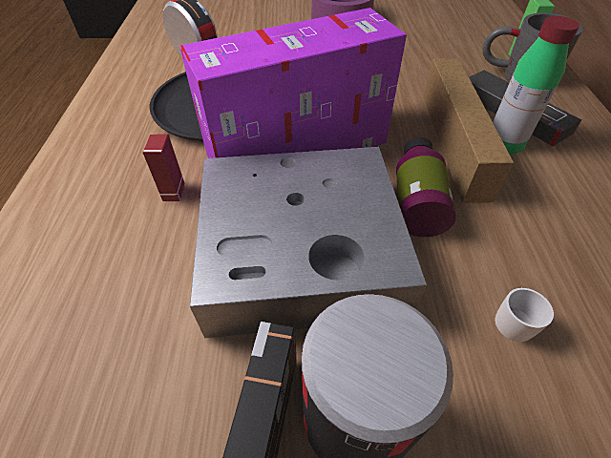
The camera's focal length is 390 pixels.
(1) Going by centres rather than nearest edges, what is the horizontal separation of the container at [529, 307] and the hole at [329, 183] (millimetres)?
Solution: 186 mm
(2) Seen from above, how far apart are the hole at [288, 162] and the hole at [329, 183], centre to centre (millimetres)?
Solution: 47 mm
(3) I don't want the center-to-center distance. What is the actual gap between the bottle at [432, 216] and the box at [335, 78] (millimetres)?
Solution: 39 mm
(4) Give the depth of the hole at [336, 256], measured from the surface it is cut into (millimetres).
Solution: 26 mm
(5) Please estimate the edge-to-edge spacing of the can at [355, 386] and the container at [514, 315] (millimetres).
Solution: 98 mm
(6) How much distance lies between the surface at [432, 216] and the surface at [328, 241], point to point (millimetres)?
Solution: 104 mm
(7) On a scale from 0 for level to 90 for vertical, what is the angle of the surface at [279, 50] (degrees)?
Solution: 0 deg
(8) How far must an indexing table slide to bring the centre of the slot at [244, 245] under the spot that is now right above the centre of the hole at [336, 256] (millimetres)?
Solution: 72 mm
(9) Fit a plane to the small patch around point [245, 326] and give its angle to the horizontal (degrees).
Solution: 90 deg
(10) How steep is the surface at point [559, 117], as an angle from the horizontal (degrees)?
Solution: 0 deg
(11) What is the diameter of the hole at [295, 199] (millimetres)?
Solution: 16 mm
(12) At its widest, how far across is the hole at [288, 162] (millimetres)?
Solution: 15 mm
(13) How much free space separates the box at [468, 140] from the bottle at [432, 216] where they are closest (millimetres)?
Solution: 18 mm
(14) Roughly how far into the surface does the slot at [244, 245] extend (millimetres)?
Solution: 4 mm
